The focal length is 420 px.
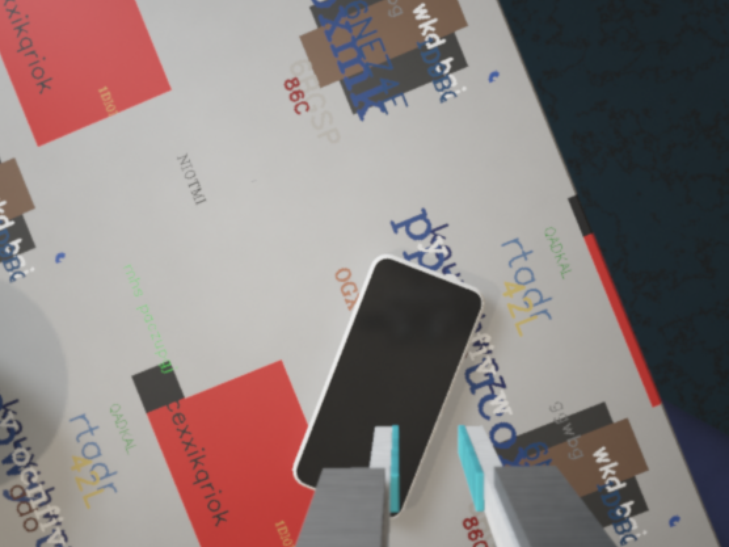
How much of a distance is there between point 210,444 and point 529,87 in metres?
0.279

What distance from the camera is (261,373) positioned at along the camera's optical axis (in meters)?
0.256

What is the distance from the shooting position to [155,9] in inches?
10.10

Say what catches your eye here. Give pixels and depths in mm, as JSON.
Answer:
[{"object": "phone", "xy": [392, 371], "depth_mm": 239}]

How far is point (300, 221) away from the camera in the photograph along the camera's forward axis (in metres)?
0.251

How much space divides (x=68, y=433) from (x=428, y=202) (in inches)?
9.99

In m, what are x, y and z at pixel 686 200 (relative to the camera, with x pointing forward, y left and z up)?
(0.885, -0.722, 0.164)

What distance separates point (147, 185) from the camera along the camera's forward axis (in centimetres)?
26.0

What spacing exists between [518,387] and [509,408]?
0.013 meters

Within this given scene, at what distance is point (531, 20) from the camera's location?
35.85 inches

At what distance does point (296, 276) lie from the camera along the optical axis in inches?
9.93

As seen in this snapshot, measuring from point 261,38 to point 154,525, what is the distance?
294 millimetres

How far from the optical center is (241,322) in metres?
0.257

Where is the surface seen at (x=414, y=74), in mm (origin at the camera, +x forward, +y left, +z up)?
(240, -30, 115)

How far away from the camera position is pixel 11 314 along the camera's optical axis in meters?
0.273
